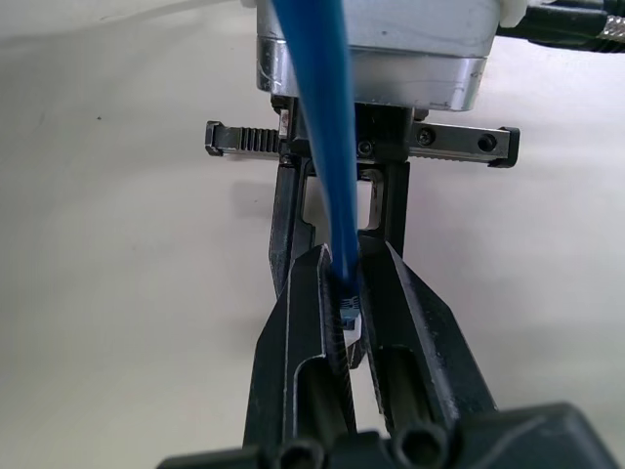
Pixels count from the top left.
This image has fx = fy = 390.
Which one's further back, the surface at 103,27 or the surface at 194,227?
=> The surface at 103,27.
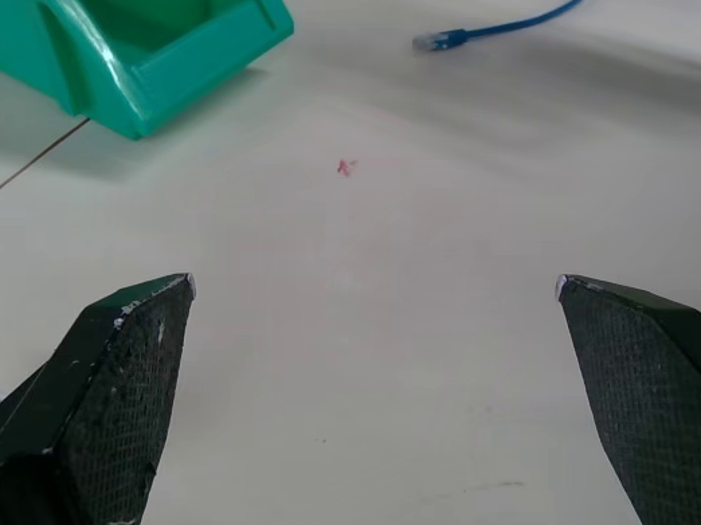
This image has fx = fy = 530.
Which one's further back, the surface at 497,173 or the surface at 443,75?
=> The surface at 443,75.
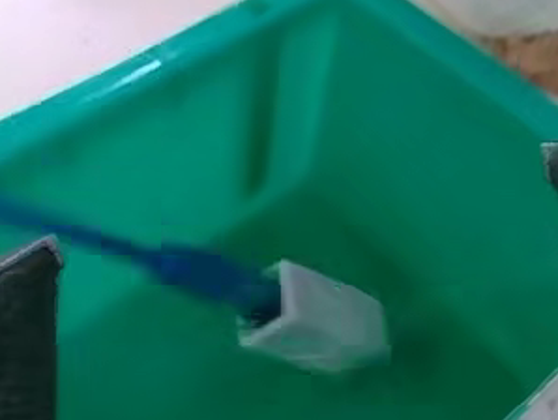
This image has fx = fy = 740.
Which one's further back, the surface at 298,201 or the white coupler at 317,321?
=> The surface at 298,201.
